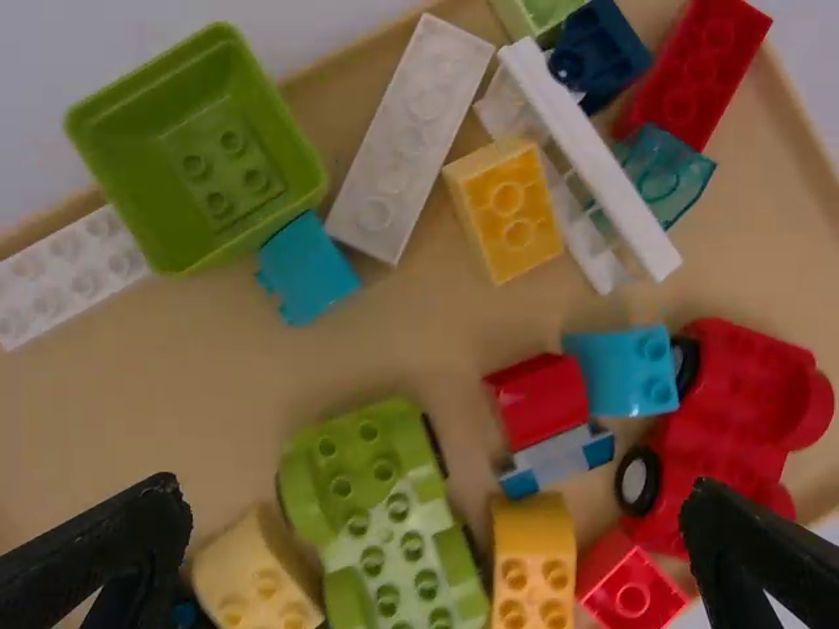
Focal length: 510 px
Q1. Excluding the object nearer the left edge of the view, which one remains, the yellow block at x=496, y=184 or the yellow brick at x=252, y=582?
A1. the yellow block

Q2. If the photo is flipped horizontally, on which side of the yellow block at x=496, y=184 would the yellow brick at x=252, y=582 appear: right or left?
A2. right

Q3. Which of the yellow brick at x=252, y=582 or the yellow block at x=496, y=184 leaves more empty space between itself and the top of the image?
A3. the yellow brick

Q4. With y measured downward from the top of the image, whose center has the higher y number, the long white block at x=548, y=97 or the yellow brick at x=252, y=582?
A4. the yellow brick

